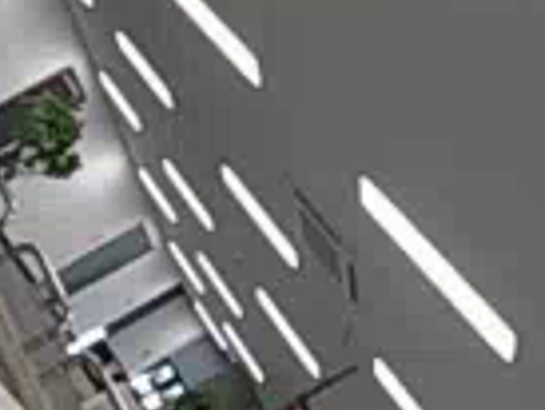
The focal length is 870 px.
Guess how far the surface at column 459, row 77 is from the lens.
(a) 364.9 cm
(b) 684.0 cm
(a) 364.9 cm
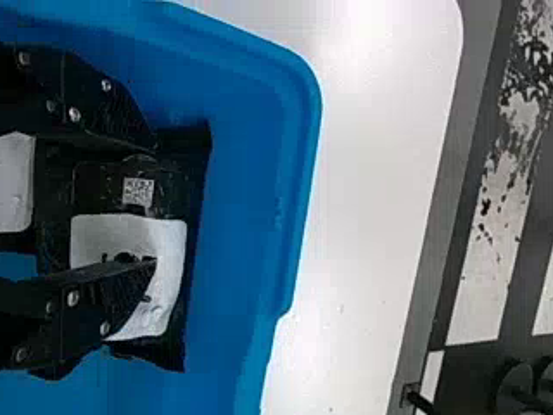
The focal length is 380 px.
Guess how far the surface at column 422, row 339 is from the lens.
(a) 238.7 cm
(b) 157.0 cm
(b) 157.0 cm
